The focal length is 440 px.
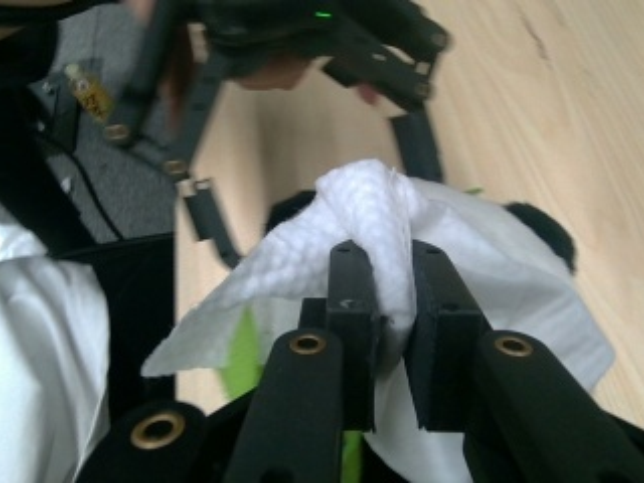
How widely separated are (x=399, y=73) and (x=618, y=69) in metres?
0.212

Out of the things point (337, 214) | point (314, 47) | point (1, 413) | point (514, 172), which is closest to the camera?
point (337, 214)

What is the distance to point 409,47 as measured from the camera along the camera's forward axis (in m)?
0.182

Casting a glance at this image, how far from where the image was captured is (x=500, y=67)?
11.85 inches

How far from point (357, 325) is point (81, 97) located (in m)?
1.209

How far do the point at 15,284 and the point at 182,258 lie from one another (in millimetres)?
183

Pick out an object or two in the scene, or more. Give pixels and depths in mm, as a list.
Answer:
- white wet wipe (371,228): 101 mm

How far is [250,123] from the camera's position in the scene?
0.301m

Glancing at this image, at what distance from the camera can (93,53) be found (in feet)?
4.458

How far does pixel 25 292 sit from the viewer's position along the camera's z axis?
0.346 meters

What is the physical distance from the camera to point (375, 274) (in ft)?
0.305

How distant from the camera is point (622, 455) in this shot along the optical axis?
46 millimetres

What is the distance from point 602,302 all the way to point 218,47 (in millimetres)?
221

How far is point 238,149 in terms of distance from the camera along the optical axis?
0.959 feet

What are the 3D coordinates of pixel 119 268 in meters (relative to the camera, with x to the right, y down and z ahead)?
(-0.187, 0.025, 0.413)

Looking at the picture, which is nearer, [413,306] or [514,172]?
[413,306]

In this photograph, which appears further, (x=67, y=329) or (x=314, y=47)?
(x=67, y=329)

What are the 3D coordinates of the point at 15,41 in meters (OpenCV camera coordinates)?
(-0.208, -0.136, 0.304)
